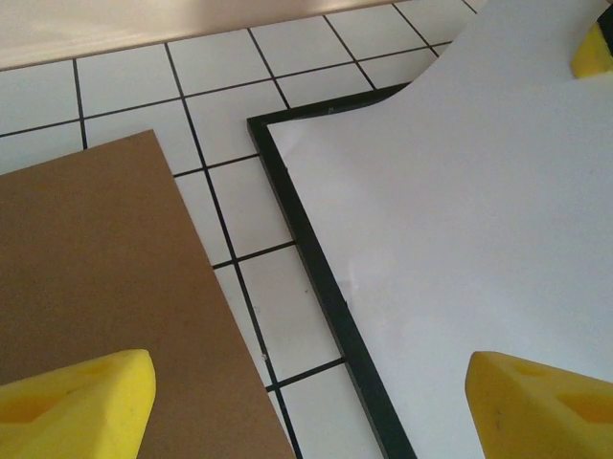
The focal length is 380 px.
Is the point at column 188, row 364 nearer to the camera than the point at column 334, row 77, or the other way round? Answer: The point at column 188, row 364
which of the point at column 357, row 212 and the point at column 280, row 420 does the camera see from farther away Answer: The point at column 357, row 212
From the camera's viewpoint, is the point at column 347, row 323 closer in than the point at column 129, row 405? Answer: No
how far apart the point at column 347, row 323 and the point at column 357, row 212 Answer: About 10.2 cm
